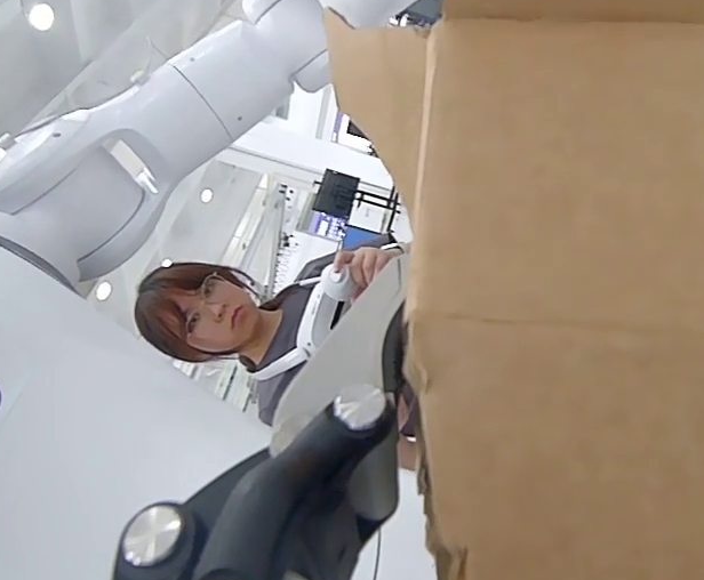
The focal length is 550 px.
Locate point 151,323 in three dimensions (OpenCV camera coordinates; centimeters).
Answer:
(-34.1, 5.4, 98.8)

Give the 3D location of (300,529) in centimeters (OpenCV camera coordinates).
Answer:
(-0.7, 3.2, 7.5)

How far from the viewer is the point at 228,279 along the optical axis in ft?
3.392

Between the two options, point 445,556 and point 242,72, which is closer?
point 445,556

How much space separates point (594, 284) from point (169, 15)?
689.6 cm

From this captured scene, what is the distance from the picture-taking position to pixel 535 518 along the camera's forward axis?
0.060 meters

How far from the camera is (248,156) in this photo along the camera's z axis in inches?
261.53

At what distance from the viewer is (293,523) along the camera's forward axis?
0.075 meters

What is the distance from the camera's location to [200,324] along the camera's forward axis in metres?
0.991

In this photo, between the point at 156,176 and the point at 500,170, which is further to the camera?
the point at 156,176

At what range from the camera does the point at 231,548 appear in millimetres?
70

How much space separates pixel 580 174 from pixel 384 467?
2.24 inches

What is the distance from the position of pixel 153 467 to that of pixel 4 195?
10.03 inches

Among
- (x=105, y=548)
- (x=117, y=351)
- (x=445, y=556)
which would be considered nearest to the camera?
(x=445, y=556)

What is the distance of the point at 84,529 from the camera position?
0.323 m

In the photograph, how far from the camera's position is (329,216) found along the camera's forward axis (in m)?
5.959

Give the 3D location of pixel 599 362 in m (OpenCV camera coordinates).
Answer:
(0.032, 0.010, 0.068)

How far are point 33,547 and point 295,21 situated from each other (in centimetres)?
39.6

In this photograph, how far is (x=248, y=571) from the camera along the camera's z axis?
0.219ft

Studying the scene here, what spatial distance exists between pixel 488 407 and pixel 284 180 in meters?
6.620

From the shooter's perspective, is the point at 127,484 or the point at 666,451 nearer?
the point at 666,451

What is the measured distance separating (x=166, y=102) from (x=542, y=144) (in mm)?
439

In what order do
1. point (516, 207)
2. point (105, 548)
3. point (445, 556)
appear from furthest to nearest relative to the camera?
point (105, 548) > point (516, 207) > point (445, 556)
